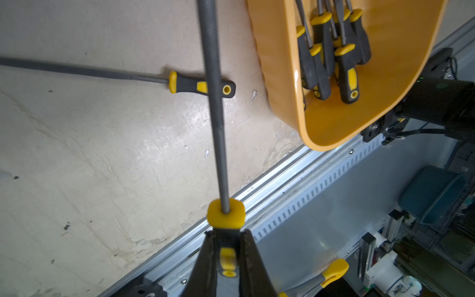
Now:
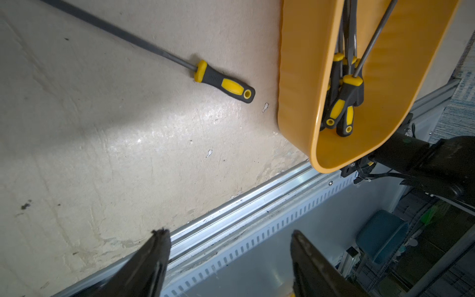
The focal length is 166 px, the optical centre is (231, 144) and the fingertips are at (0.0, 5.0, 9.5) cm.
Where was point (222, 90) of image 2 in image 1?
[199, 93]
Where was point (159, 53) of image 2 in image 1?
[129, 78]
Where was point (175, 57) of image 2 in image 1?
[145, 76]
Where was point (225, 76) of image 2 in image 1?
[199, 79]
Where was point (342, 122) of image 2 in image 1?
[345, 88]
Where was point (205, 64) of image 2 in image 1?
[175, 74]
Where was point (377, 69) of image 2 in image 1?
[380, 14]
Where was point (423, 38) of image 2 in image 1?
out of view
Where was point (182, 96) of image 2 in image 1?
[164, 108]
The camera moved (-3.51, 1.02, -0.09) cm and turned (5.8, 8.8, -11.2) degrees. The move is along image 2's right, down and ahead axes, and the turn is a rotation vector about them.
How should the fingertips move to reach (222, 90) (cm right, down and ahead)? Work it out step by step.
In image 1: (199, 93)
Lens distortion: small
With the camera's turn undone = (199, 93) rotated by (-5.8, -8.8, 11.2) degrees = (182, 102)
Disparity in x = 182 - 222 = -40 px
Pixels from centre = 182 - 231 = -49 px
Depth = (focal length × move right - pixels from centre × move ahead) / disparity = (166 × (-3.51) - (-49) × (-0.09)) / (-40) = (-582.66 - 4.41) / (-40) = -587.07 / (-40) = 14.7 cm
Right of the camera ≈ -0.8 cm
Down from the camera ≈ -4.5 cm
From the fingertips = (right, down, depth) - fingertips = (-0.8, -4.5, 14.7) - (0.0, 5.0, 9.5) = (-0.8, -9.5, 5.2) cm
Would the fingertips close on that exact spot? no
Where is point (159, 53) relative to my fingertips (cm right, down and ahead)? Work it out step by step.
In image 1: (129, 78)
Lens distortion: small
With the camera's turn undone = (129, 78) rotated by (-5.8, -8.8, 11.2) degrees = (111, 69)
Disparity in x = 111 - 159 = -48 px
Pixels from centre = 111 - 231 = -120 px
Depth = (focal length × move right - pixels from centre × move ahead) / disparity = (166 × (-3.51) - (-120) × (-0.09)) / (-48) = (-582.66 - 10.8) / (-48) = -593.46 / (-48) = 12.4 cm
Right of the camera ≈ -5.3 cm
Down from the camera ≈ -6.4 cm
From the fingertips = (right, down, depth) - fingertips = (-5.3, -6.4, 12.4) - (0.0, 5.0, 9.5) = (-5.3, -11.4, 2.9) cm
Would the fingertips close on that exact spot? no
